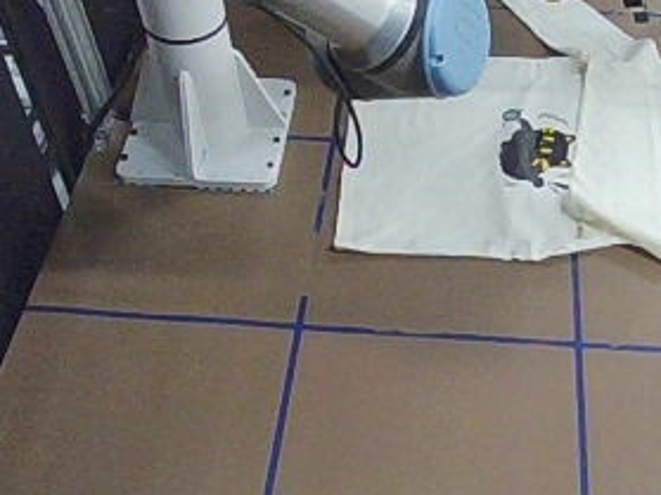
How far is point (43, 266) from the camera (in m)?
1.32
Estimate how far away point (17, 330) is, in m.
1.25
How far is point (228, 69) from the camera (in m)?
1.35
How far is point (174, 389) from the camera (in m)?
1.19
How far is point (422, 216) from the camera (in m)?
1.37
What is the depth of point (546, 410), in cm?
117.2
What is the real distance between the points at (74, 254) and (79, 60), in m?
0.30
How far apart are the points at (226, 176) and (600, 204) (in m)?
0.60
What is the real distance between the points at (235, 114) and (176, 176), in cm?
13.9
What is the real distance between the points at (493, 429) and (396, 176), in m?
0.49
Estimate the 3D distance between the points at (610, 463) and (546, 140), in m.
0.62
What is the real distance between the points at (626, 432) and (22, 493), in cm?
77.8
